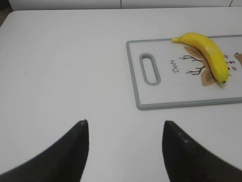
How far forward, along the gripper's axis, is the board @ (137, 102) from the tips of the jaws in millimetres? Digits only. 259
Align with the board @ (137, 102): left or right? right
